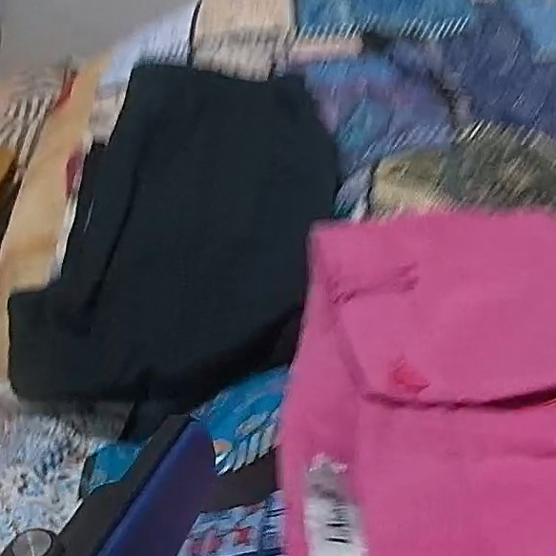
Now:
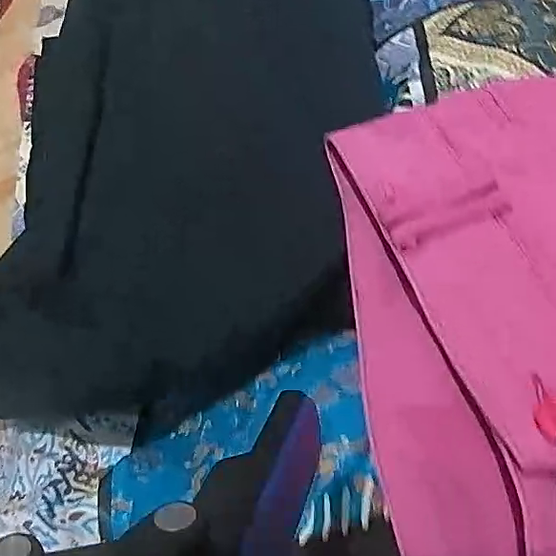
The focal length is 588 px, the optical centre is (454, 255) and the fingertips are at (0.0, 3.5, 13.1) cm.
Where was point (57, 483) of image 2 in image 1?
[54, 454]
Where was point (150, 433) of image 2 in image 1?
[133, 431]
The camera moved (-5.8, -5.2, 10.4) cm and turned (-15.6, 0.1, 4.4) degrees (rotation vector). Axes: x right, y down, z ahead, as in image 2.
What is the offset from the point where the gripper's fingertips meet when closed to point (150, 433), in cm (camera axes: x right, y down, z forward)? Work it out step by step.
Match in image 1: (133, 431)
Lens distortion: too large to triangulate
Estimated depth ≈ 28.0 cm
Right of the camera ≈ -16.7 cm
Down from the camera ≈ 9.7 cm
From the fingertips = (right, down, depth) − fingertips = (-16.7, 9.7, 28.0) − (0.0, 3.5, 13.1) = (-16.7, 6.2, 14.9) cm
Between the fingers? no
